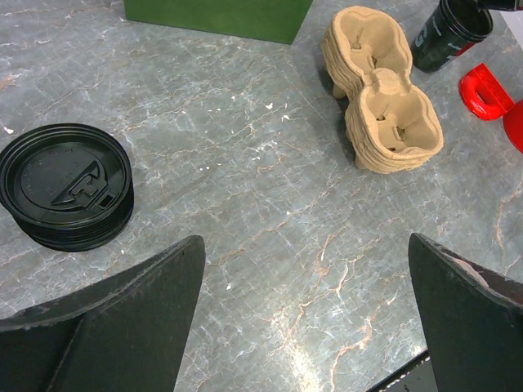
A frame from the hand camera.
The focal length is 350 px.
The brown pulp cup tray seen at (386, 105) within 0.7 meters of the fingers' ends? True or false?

true

